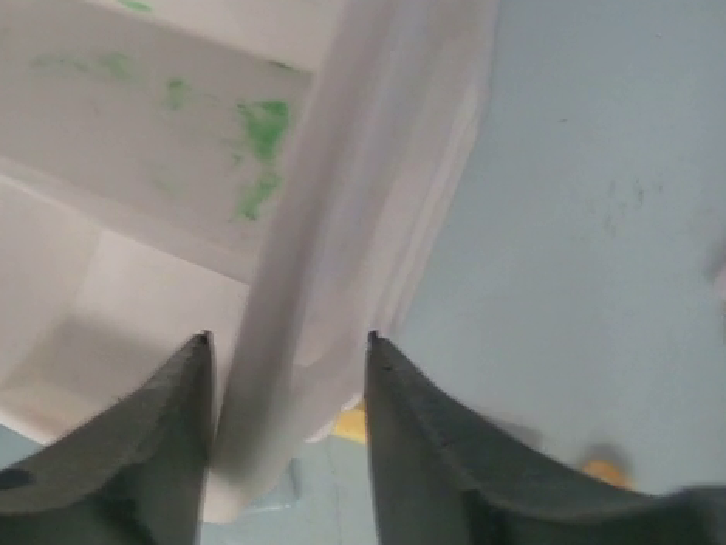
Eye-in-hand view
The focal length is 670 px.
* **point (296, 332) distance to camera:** 12.2 centimetres.
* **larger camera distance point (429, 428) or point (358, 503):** Point (358, 503).
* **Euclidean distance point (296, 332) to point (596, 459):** 27.3 centimetres.
